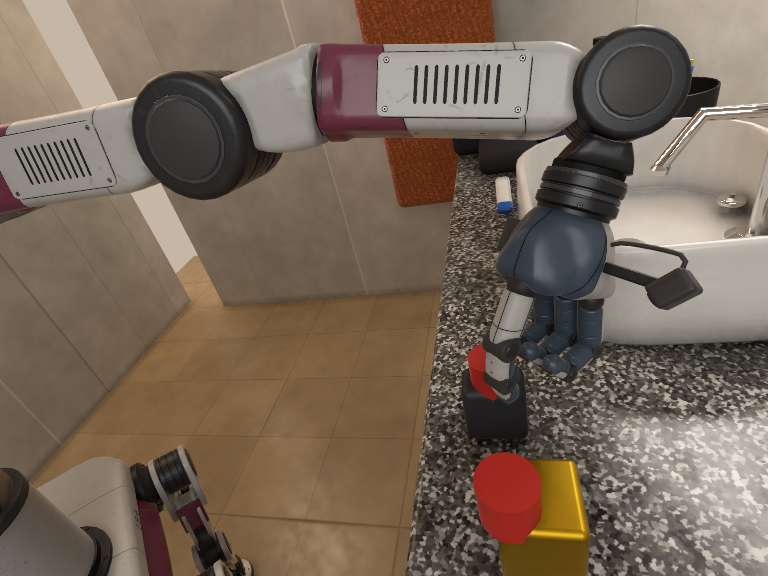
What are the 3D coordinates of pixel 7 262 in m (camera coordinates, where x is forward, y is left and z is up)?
(1.716, 1.485, 0.101)

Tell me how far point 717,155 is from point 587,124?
57.4cm

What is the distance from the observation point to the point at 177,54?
1.784 metres

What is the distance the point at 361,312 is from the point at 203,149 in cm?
187.7

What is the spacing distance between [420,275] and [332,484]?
1099mm

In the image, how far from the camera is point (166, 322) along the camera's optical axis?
8.166 ft

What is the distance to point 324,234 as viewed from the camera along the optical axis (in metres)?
2.151

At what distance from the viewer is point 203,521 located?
3.290ft

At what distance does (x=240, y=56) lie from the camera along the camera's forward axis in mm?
1744

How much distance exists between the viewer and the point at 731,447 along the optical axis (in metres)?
0.384

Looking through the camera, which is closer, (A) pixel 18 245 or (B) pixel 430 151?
(B) pixel 430 151

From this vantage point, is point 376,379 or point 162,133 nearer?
point 162,133

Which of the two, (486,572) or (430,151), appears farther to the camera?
(430,151)

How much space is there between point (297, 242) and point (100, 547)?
5.236 feet

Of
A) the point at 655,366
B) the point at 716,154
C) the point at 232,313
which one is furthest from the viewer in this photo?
the point at 232,313

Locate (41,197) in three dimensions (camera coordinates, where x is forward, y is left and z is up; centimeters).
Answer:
(39.5, 31.1, 8.2)

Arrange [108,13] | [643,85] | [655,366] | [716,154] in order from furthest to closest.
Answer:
[108,13] > [716,154] > [655,366] > [643,85]

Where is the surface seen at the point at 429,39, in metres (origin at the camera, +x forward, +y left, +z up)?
(1.400, -0.146, 0.799)

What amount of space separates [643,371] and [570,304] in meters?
0.185

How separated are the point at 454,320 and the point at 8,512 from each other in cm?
68.5

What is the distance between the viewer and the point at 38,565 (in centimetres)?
64.7

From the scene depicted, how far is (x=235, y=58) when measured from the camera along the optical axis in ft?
5.748

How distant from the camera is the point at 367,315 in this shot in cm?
216.4
